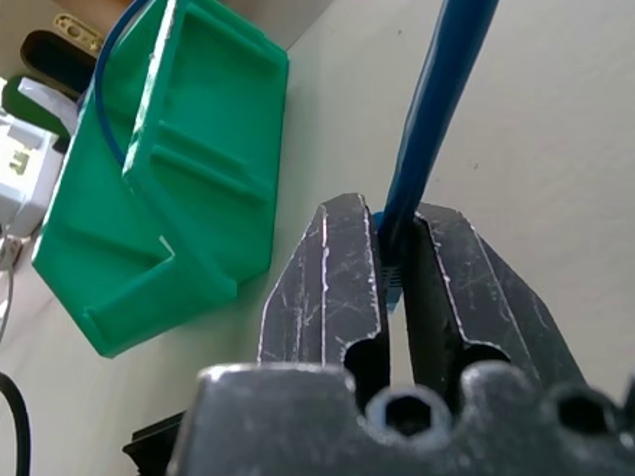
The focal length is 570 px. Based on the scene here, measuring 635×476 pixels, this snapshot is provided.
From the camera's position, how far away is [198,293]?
248mm

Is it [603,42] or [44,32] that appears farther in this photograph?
[44,32]

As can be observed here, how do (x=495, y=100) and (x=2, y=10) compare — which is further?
(x=2, y=10)

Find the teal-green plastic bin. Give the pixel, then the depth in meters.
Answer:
(178, 169), 0.247 meters

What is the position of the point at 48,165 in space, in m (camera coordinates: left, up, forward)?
(0.333, 0.091, 0.709)

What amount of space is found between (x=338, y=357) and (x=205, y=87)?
0.241m

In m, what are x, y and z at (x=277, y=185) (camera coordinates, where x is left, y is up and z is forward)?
(0.021, 0.028, 0.298)

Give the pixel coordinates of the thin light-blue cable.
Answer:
(466,32)

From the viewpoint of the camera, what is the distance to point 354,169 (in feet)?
0.823

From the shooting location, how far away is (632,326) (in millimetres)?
132

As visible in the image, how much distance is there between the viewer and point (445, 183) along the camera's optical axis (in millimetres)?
199

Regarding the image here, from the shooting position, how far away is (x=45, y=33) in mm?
451

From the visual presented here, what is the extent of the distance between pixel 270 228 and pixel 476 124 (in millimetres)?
119

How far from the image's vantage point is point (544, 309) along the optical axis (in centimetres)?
6.9

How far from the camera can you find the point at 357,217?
0.085 meters

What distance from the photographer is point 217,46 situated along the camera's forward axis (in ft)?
0.966

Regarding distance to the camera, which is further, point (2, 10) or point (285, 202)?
point (2, 10)

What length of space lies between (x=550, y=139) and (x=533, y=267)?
41 millimetres

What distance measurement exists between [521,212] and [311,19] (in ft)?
0.732
